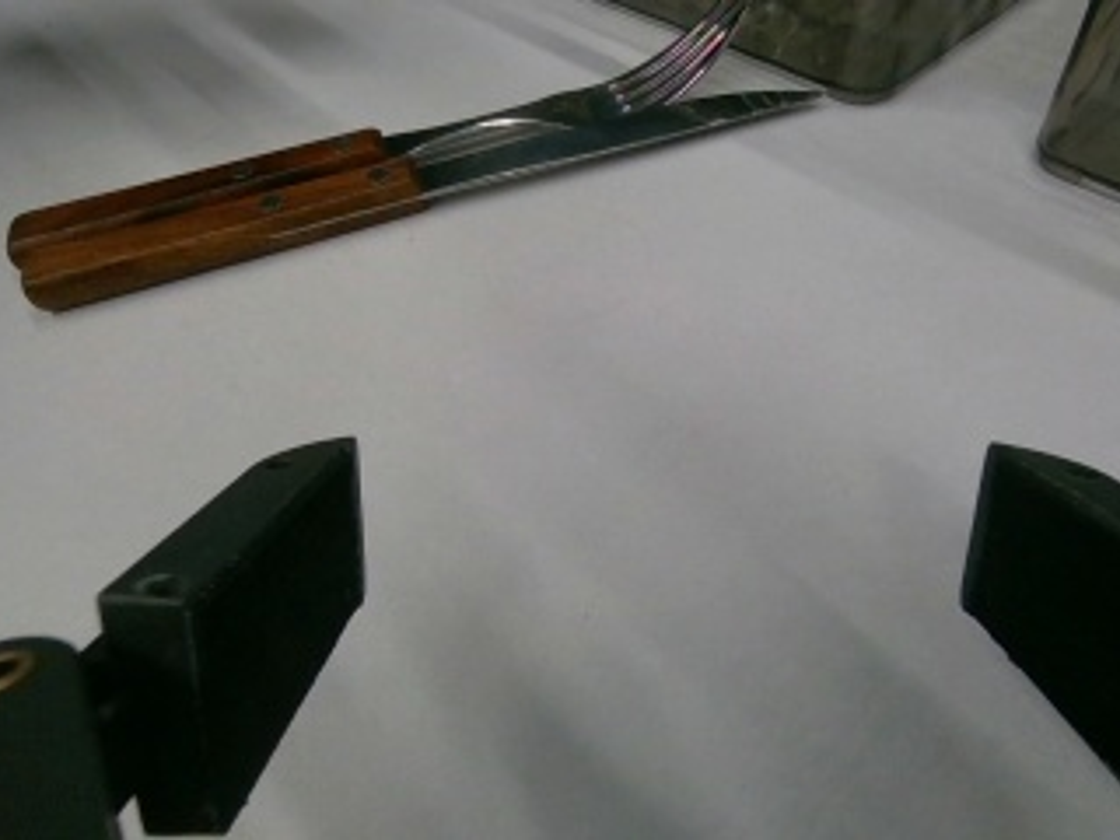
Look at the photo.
The length of the wooden handle is about 10 cm.
The z-distance from the camera to the wooden handle is 19 cm.
